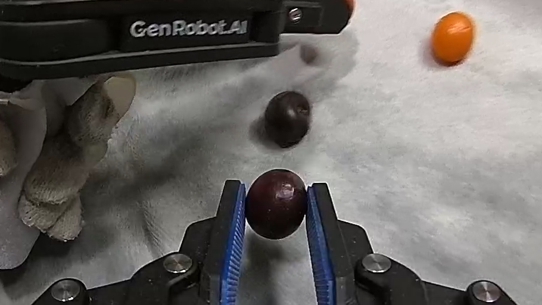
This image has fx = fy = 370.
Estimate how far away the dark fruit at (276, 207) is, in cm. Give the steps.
True span: about 2.4 cm
Endpoints: (276, 169), (276, 239)
Span in pixels = 239 - 169 = 70 px
Distance from the camera = focal length * true span / span in pixels = 370 * 2.4 / 70 = 12.7 cm
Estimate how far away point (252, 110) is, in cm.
19.4
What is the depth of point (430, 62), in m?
0.183
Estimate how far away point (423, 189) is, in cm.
14.5
